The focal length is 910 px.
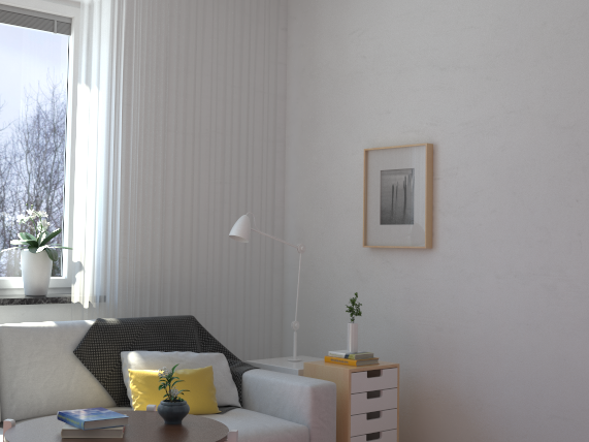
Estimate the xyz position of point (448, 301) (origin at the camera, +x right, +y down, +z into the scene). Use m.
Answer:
(0.75, 0.39, 4.50)

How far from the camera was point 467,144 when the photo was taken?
4.43 metres

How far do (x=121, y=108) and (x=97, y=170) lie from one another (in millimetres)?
342

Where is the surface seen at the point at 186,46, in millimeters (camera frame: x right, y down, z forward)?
(-574, -921, 4817)

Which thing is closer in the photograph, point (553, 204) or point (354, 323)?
point (553, 204)

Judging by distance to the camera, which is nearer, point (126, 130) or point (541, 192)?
point (541, 192)

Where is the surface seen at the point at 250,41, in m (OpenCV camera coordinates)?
(-0.25, -1.01, 5.11)

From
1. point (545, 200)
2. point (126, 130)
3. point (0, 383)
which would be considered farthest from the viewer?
point (126, 130)

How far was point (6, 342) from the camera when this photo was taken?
388 centimetres

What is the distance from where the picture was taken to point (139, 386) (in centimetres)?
390

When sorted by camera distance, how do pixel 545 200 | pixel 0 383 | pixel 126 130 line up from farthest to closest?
pixel 126 130
pixel 545 200
pixel 0 383

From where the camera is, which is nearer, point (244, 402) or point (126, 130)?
point (244, 402)

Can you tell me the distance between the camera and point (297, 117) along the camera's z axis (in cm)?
534

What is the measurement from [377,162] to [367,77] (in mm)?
485

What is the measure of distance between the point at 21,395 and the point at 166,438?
62.3 inches

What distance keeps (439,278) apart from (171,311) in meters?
1.38

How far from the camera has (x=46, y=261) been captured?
14.5 ft

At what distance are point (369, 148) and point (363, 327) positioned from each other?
3.15ft

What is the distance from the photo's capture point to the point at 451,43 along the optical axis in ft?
14.8

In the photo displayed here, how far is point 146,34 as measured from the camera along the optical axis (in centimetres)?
465

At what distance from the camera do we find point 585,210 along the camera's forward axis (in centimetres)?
397

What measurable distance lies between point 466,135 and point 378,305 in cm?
102

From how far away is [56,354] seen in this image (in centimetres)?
398
